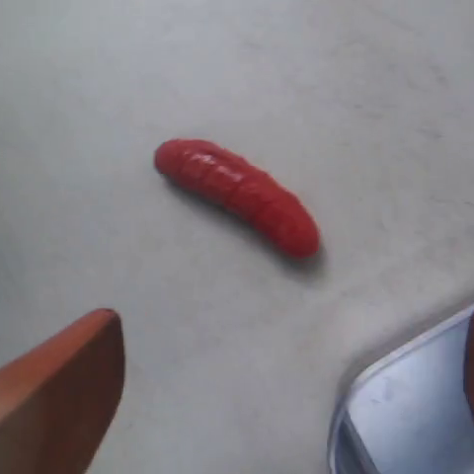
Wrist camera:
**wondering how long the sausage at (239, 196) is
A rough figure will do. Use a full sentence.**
The longest measurement of the sausage at (239, 196) is around 9 centimetres.

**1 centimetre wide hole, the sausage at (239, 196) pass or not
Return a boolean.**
False

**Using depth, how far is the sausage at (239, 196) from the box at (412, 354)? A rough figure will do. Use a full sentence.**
A string stretched from the sausage at (239, 196) to the box at (412, 354) would measure 12 centimetres.

